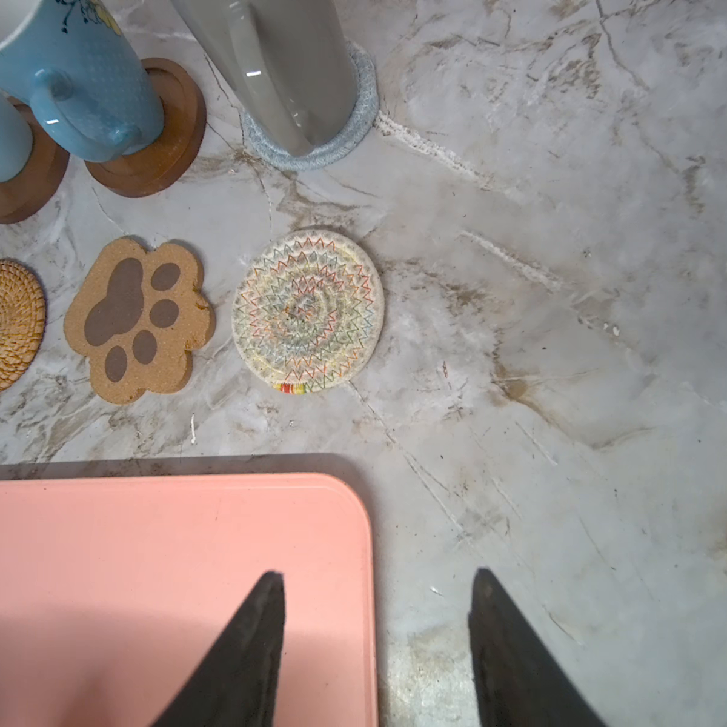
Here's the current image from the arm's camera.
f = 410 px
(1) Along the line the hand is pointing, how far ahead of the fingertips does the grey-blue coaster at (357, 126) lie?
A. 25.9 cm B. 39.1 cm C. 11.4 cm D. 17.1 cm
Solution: A
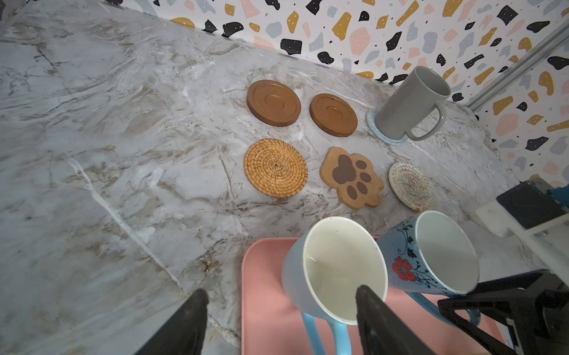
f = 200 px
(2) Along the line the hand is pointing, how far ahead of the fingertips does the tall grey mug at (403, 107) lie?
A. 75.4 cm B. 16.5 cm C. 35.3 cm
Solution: C
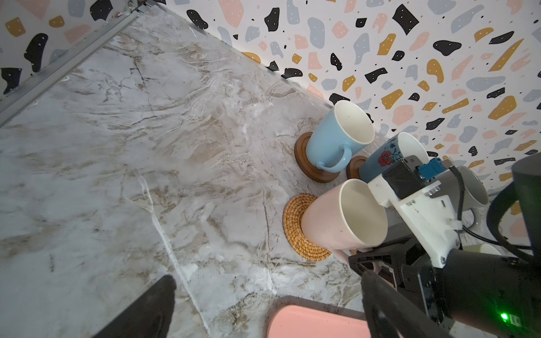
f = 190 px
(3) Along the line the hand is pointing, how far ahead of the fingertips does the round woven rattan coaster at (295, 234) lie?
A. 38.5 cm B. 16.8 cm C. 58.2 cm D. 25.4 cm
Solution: B
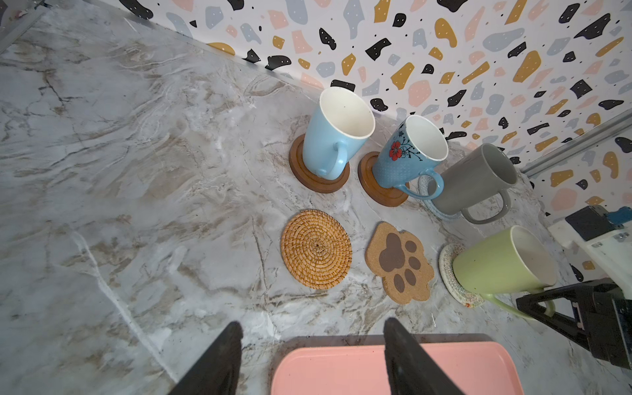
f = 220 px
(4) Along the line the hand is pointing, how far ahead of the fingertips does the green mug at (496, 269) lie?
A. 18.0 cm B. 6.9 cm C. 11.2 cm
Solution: A
